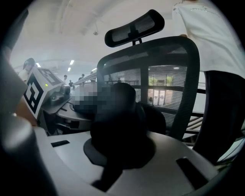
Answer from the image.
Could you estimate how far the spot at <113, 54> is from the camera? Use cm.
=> 31.2 centimeters
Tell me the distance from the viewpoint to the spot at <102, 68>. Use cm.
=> 37.8 centimeters
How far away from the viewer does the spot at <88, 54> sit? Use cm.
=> 257.1 centimeters
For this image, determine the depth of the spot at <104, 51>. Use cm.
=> 311.2 centimeters
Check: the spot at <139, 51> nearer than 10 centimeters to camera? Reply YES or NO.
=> NO
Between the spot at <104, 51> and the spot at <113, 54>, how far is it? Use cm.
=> 402.6 centimeters
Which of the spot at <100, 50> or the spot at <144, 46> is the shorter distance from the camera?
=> The spot at <144, 46>
